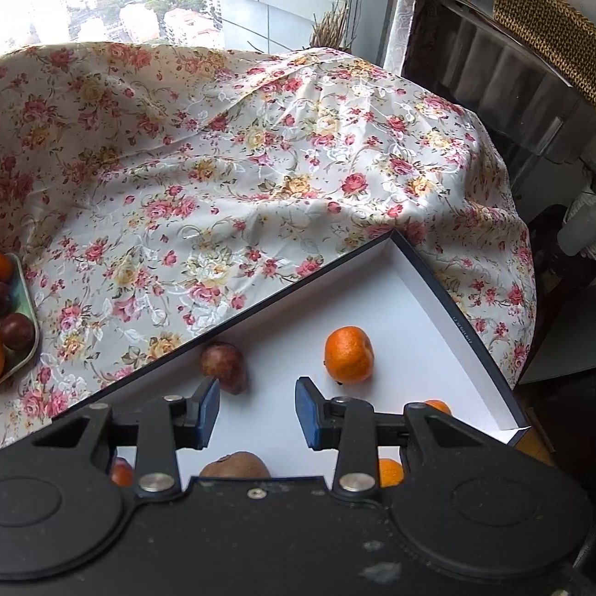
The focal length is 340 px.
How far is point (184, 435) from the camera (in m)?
0.091
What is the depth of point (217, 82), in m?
0.396
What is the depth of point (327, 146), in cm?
32.6
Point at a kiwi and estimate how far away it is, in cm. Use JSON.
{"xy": [234, 466], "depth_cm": 20.7}
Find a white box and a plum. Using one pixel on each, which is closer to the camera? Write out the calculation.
White box: pixel (401, 294), depth ≈ 29.0 cm
Plum: pixel (225, 362), depth ≈ 24.0 cm
Depths: 24.0 < 29.0
Answer: plum
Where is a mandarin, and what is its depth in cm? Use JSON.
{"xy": [349, 354], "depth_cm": 23.4}
